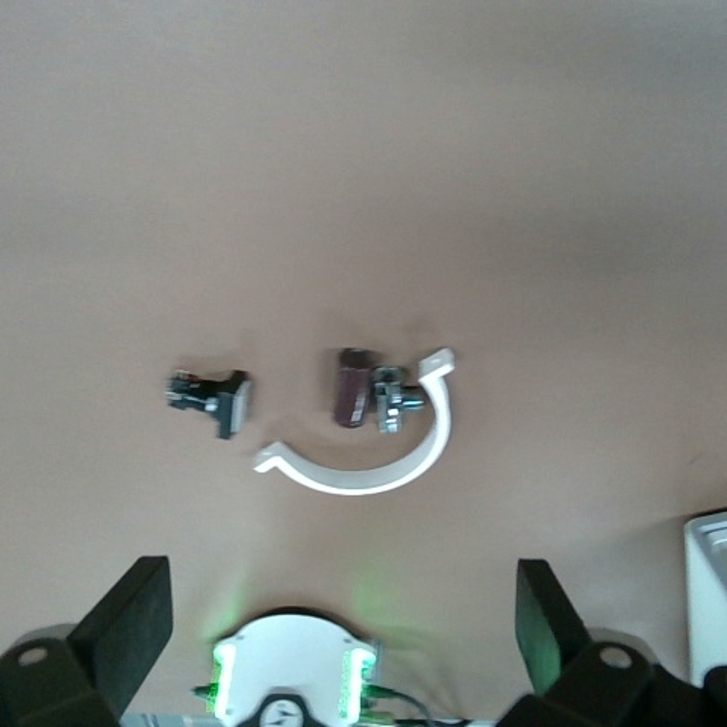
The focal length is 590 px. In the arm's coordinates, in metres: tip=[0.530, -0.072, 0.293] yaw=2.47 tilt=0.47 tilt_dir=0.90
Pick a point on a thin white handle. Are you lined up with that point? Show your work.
Thin white handle: pixel (330, 480)
Going straight down, the gripper lands at: (362, 234)
Offset right in the image ≈ -0.036 m
Offset up in the image ≈ -0.231 m
Image right, in the arm's axes = (cos(yaw), sin(yaw)) = (cos(2.47), sin(2.47)) = (-0.783, 0.622)
Image up, in the arm's axes = (-sin(yaw), cos(yaw)) = (-0.622, -0.783)
Move = offset right · image right + offset up · image up = -0.036 · (-0.783, 0.622) + (-0.231) · (-0.622, -0.783) = (0.172, 0.158) m
Target = tip + move = (0.530, -0.072) + (0.172, 0.158) = (0.702, 0.086) m
Length of the move = √(0.172² + 0.158²) = 0.234 m
Lined up (within 0.02 m)? 0.234 ≥ 0.02, so no
